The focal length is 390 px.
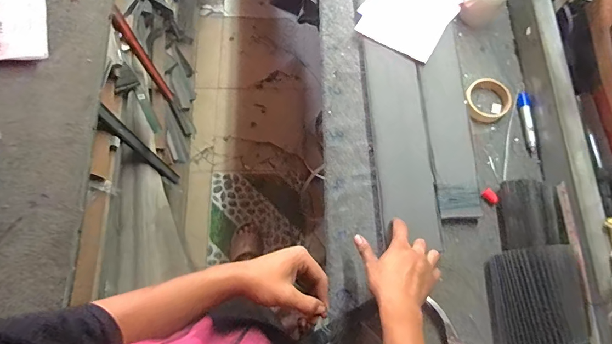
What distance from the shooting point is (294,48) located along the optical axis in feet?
6.004

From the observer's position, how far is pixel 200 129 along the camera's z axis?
1.709 metres

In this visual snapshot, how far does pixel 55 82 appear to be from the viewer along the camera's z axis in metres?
0.665

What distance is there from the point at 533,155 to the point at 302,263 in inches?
20.43

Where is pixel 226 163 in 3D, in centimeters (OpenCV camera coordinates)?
(-33.7, -3.6, 165.4)

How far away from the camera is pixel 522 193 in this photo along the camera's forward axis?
69.3 centimetres

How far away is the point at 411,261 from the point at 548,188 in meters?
0.328

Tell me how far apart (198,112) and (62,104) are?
1.074 meters

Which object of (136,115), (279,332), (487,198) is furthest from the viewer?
(136,115)

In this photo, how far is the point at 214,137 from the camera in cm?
171.8

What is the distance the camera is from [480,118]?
776 millimetres

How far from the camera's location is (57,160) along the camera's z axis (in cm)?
63.5

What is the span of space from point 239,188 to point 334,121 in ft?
3.114

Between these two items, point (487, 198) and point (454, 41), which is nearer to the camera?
point (487, 198)

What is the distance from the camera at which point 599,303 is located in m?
0.612

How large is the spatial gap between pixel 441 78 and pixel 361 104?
6.41 inches

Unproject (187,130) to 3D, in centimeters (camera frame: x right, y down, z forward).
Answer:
(-46.9, -16.6, 155.2)

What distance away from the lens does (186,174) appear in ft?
4.996

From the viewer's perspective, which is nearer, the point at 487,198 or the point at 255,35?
the point at 487,198

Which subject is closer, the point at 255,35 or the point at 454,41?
the point at 454,41

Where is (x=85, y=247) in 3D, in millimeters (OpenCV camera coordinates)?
(-454, 157, 808)

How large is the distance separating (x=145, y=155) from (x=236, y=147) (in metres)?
0.583

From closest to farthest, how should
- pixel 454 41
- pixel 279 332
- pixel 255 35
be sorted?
1. pixel 279 332
2. pixel 454 41
3. pixel 255 35
